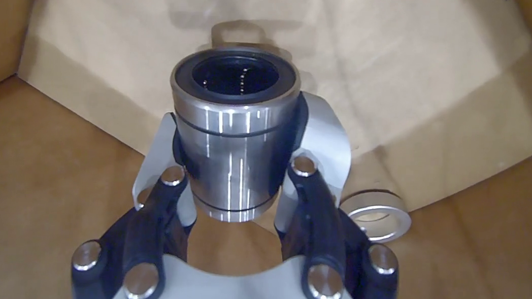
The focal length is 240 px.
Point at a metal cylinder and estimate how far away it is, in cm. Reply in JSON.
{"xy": [239, 116], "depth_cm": 8.5}
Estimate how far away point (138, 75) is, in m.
0.145
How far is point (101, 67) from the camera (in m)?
0.145
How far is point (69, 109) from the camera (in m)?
0.166
